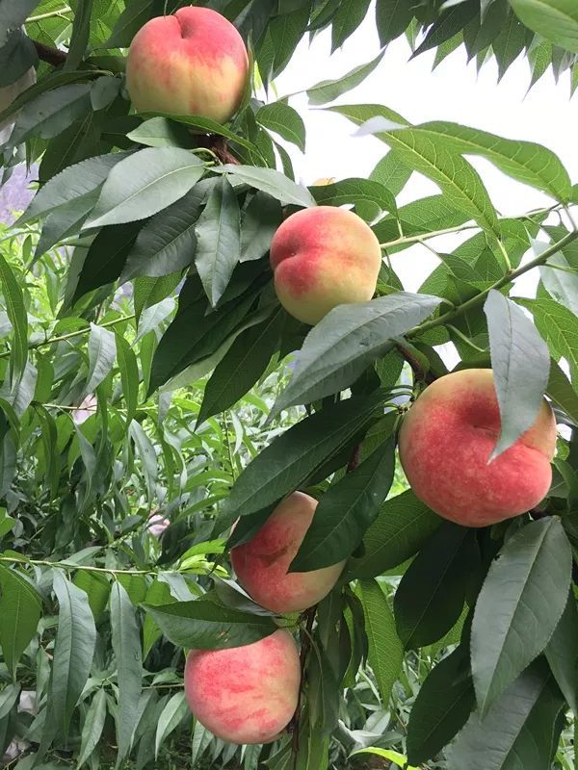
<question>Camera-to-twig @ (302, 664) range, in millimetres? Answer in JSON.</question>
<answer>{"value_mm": 697}</answer>
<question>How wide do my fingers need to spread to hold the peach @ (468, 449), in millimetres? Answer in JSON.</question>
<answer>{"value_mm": 81}</answer>
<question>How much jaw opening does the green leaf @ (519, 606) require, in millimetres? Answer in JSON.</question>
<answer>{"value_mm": 42}</answer>
